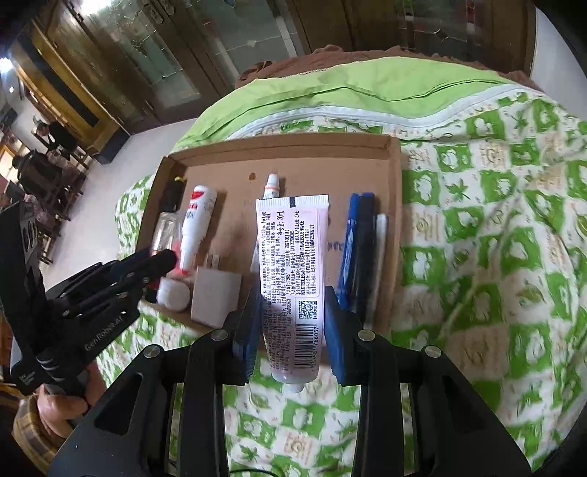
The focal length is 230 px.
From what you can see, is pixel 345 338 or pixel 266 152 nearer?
pixel 345 338

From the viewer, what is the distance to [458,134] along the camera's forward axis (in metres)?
0.17

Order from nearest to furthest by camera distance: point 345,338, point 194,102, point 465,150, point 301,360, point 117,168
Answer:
point 345,338 → point 301,360 → point 465,150 → point 194,102 → point 117,168

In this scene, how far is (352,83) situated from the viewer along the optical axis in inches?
8.52

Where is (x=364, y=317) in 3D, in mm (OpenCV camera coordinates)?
(60, 64, 174)

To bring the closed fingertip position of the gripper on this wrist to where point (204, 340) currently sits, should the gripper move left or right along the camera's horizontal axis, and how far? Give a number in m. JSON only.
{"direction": "left", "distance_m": 0.033}

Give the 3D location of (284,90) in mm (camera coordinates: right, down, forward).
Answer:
(-8, -188, 240)

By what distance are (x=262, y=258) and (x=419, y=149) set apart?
20.6cm

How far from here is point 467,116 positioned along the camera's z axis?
0.15 m

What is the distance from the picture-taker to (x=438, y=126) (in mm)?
181

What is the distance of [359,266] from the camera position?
0.18 meters

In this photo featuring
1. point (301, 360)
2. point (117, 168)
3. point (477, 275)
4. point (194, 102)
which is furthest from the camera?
point (117, 168)

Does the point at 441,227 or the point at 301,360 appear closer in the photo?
the point at 301,360

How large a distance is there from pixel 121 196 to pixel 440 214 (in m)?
0.50

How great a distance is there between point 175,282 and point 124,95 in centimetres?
221.1

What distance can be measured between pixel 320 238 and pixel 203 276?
0.493 ft

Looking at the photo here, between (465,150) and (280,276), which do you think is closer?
(280,276)

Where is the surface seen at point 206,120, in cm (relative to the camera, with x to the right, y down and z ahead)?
(-15.3, -21.5, 34.4)

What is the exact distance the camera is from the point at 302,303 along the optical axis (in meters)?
0.10

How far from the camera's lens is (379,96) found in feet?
0.70

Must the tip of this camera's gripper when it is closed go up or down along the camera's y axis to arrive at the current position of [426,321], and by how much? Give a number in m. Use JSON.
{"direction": "down", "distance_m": 0.033}

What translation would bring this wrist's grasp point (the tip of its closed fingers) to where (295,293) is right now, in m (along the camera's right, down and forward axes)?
(0.001, -0.011, -0.023)

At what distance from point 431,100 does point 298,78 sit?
0.18 m

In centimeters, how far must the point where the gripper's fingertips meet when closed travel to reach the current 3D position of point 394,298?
10.1

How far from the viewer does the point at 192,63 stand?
927mm

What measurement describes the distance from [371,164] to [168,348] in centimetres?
31.2

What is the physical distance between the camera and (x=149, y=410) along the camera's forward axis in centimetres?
4.0
